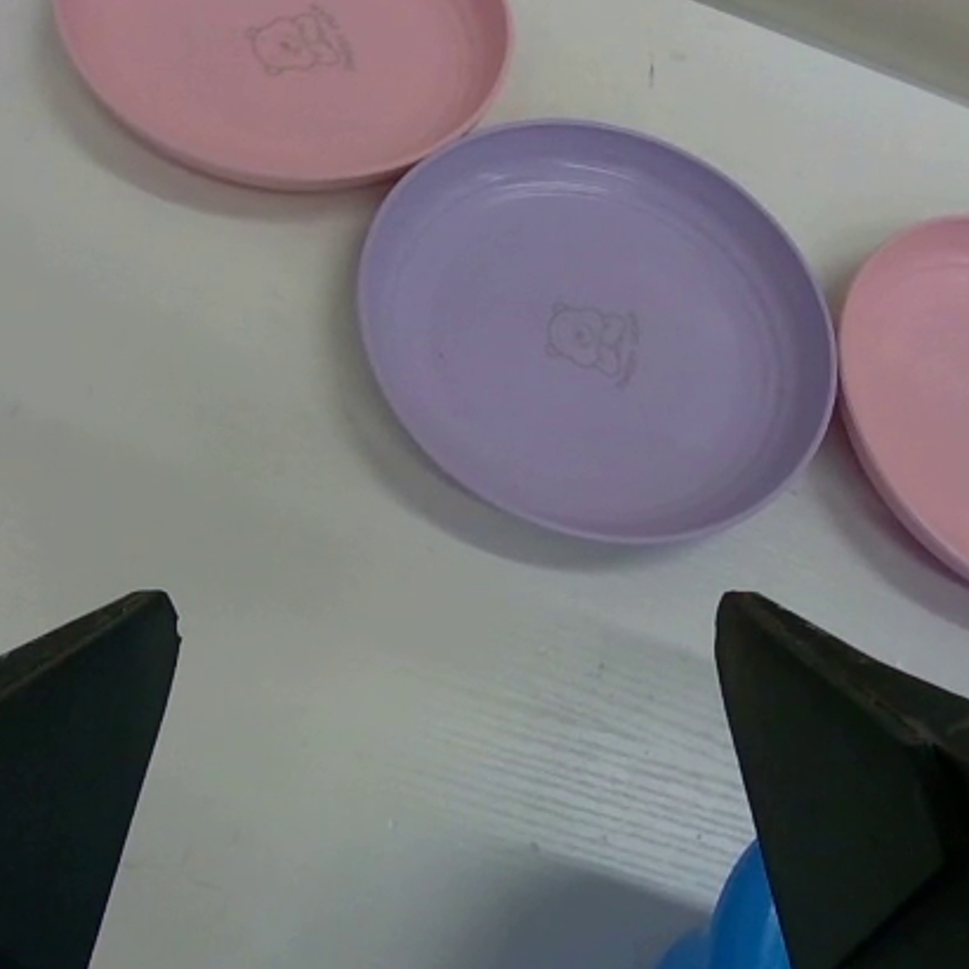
Prompt: Which of the image's two halves, right or left, should you print if you want the part of the pink plate at <281, 60> out of the print?
Response: Right

Prompt: If the pink plate at <281, 60> were pushed directly toward the centre of the photo, which way would it move in the image, left or right?
Response: Right

